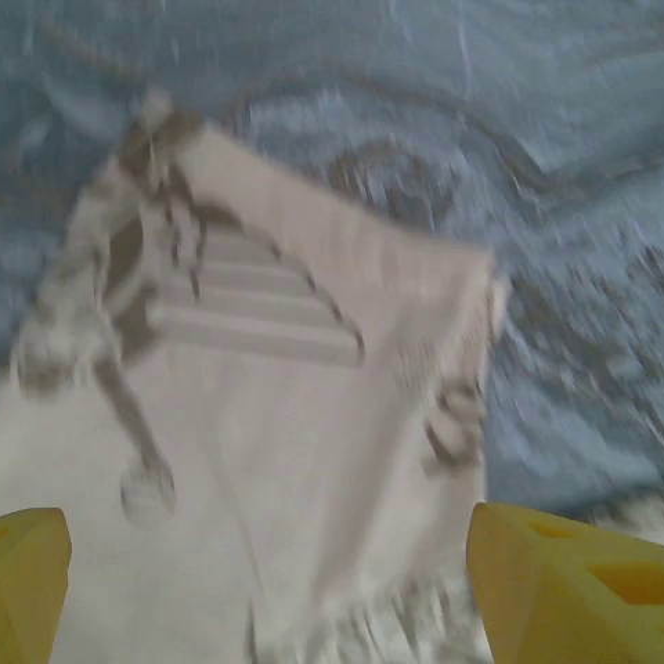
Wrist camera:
| remaining gripper advance to the cloth at pixel (244, 383) | 2.9 inches. |
